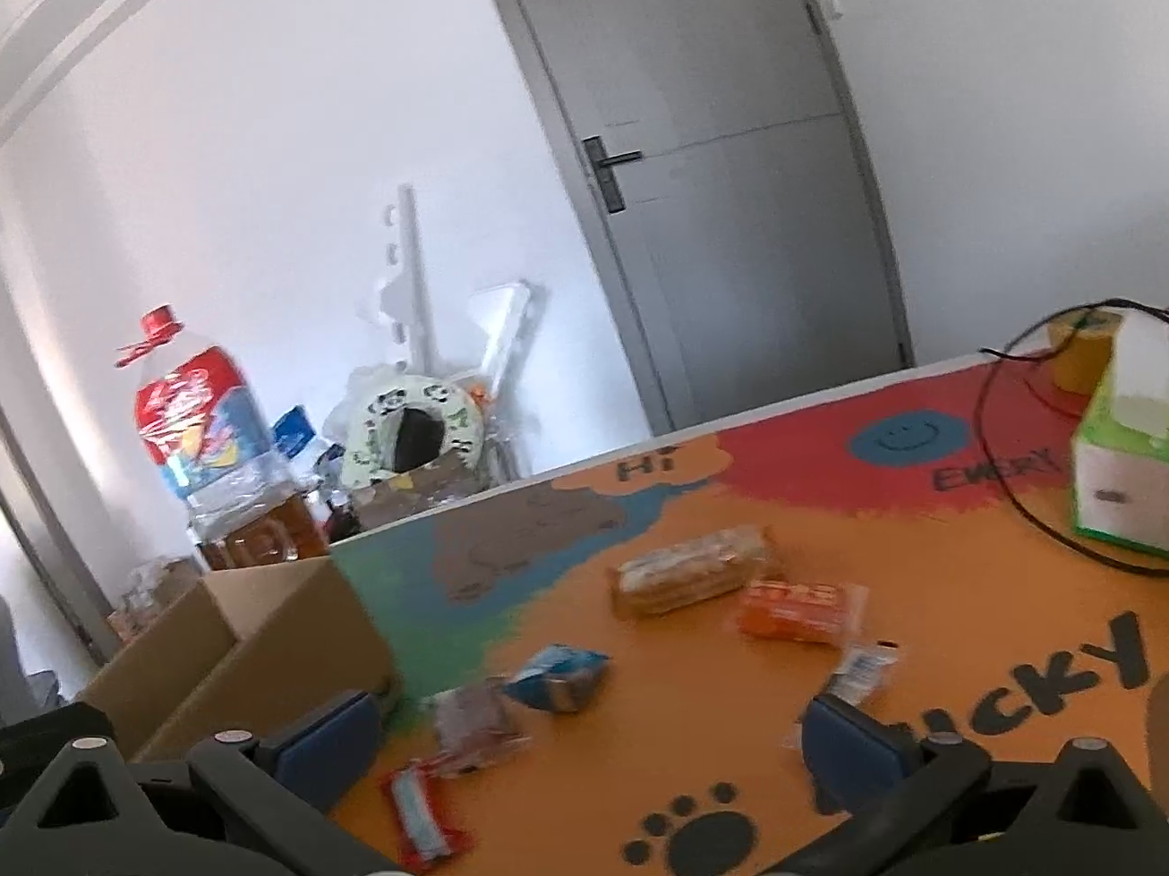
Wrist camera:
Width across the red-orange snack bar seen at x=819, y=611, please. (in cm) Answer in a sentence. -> Measured across, the red-orange snack bar seen at x=819, y=611 comes to 2.8 cm.
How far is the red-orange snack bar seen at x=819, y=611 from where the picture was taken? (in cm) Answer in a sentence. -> Relative to the camera, the red-orange snack bar seen at x=819, y=611 sits at a depth of 30.8 cm.
